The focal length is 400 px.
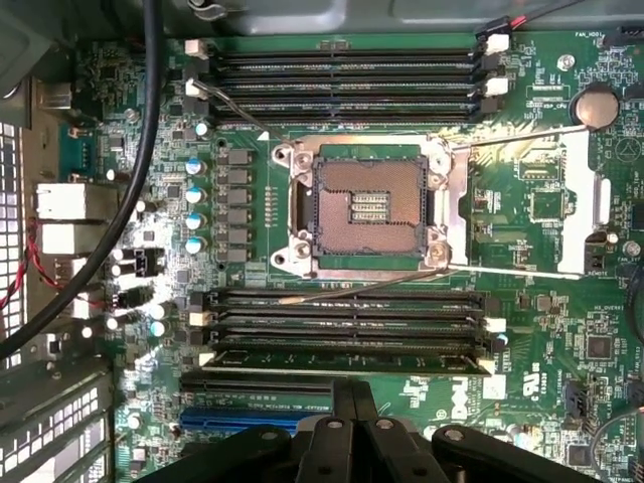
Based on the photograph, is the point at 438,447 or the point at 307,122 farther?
the point at 307,122

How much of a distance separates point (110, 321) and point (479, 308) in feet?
0.627

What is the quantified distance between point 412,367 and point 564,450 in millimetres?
101

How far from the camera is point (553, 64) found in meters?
0.200

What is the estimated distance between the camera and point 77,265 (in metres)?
0.205

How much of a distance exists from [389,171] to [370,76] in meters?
0.050

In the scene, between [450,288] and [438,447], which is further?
[450,288]

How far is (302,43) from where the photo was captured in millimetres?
206

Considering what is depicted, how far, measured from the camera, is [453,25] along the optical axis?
7.75 inches

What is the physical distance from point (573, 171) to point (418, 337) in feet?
0.345

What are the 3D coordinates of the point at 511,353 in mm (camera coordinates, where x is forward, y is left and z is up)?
(208, -101, -57)

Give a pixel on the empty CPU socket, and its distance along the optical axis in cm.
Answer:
[367, 206], 20.8 cm

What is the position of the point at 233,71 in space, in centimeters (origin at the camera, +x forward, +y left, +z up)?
(20.7, 4.6, 9.1)

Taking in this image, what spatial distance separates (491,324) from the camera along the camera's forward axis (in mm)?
191

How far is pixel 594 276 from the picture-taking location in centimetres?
20.3

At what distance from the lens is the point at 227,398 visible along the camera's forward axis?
218 millimetres

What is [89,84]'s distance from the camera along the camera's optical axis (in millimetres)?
212

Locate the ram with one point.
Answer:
[342,359]

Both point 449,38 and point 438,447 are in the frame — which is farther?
point 449,38
